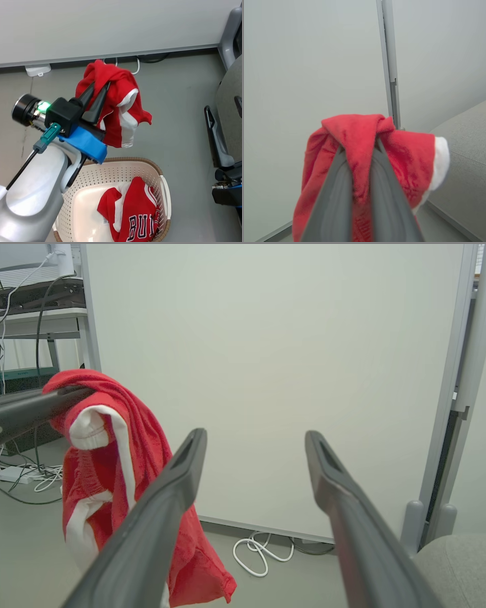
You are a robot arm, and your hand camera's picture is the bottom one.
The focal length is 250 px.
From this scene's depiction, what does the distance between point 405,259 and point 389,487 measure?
54.4cm

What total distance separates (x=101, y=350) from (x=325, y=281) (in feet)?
2.25

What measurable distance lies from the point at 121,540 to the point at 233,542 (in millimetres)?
859

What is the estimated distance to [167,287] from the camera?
26.32 inches

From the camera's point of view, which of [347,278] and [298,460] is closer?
[347,278]

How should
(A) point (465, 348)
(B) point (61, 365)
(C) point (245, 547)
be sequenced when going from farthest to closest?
(B) point (61, 365) > (C) point (245, 547) > (A) point (465, 348)

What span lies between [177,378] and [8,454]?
154.3 centimetres

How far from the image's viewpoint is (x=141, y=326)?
72.6cm

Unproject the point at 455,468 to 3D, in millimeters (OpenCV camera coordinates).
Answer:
(527, 106, 573)

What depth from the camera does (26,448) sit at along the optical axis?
1.68 meters

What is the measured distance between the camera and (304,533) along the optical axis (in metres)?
0.76

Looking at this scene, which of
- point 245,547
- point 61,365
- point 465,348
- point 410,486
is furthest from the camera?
point 61,365

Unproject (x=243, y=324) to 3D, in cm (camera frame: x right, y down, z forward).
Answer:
(0.0, -25.9, 63.5)

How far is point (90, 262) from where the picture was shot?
28.27 inches

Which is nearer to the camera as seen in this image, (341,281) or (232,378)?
(341,281)

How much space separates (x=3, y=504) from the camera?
1081mm

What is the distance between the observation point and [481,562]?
0.30 m

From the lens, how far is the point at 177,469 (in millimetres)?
87

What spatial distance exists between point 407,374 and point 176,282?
626 mm

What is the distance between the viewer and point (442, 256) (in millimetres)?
465

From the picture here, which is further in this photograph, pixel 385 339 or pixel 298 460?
pixel 298 460

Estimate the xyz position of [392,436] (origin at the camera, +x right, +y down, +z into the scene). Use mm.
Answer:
(375, 25, 600)

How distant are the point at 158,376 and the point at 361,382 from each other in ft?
1.87
